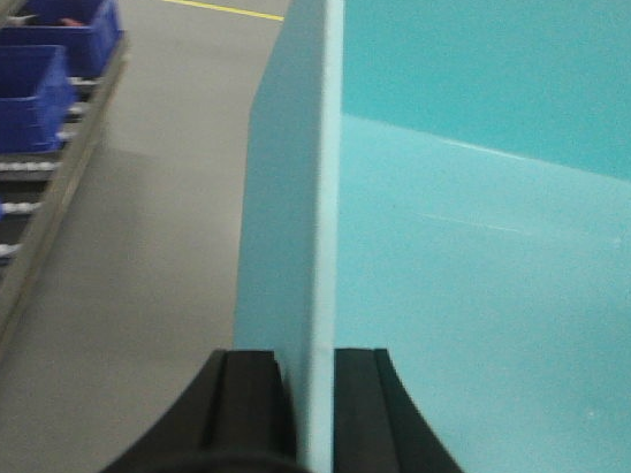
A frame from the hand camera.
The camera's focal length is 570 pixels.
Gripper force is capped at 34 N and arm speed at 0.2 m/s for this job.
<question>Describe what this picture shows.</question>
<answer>A large, smooth teal surface with a pale edge fills the right side, with dark gripper fingers at the bottom and a grey floor and blue bins on a rack to the left.</answer>
<question>How do point column 456, row 142 and point column 101, row 166 compare, which is closer to the camera?</question>
<answer>point column 456, row 142</answer>
<question>Of point column 132, row 264 and the spot @ column 487, row 262, which has the smaller depth?</question>
<answer>spot @ column 487, row 262</answer>
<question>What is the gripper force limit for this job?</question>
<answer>The gripper force limit is 34 N.</answer>
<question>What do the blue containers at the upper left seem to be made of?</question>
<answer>Probably plastic</answer>
<question>Say which is more distant from the camera: point column 442, row 251 or point column 268, row 460.</question>
<answer>point column 442, row 251</answer>
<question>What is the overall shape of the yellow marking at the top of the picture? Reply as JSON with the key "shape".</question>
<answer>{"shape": "thin straight line"}</answer>
<question>How far off is point column 188, row 166 from whoever took this picture (inches)?</question>
<answer>75</answer>
